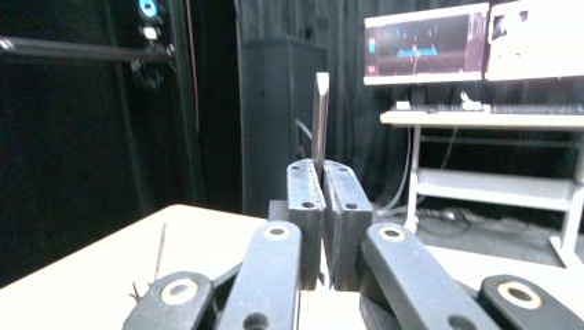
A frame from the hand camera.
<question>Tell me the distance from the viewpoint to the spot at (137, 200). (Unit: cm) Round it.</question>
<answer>Maybe 143 cm.</answer>
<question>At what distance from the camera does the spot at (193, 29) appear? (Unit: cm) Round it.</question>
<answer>Its depth is about 146 cm.</answer>
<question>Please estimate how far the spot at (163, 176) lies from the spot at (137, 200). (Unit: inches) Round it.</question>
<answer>Looks like 7 in.</answer>
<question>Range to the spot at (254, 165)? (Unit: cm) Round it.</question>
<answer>About 164 cm from the camera.</answer>
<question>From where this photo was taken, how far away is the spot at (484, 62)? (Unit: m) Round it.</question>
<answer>Maybe 1.48 m.</answer>
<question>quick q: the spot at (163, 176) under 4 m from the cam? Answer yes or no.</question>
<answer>yes</answer>
